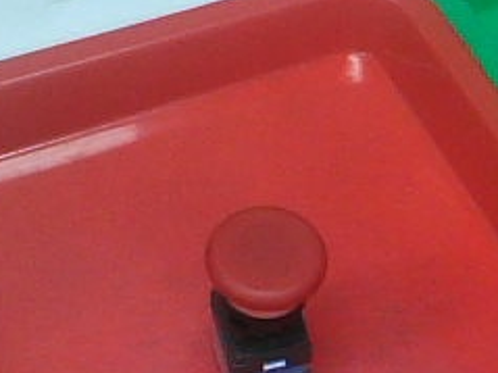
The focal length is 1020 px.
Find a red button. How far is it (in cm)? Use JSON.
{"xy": [263, 257], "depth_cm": 31.5}
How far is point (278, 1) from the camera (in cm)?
44.4
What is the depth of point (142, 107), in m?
0.44
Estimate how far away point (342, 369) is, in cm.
37.9
